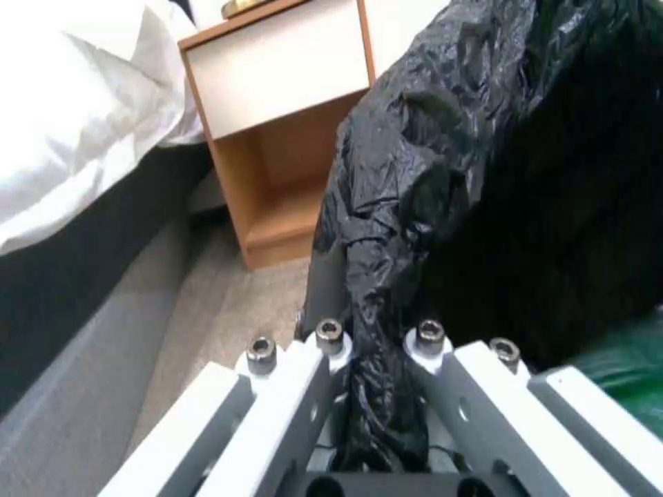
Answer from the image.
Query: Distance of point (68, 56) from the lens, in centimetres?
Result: 44.1 cm
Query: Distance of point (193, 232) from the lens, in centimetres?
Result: 115.5 cm
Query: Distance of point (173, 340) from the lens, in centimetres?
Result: 74.0 cm
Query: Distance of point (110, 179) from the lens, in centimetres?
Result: 50.1 cm
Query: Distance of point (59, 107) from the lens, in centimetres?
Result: 41.8 cm
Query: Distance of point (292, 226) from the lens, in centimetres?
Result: 83.5 cm
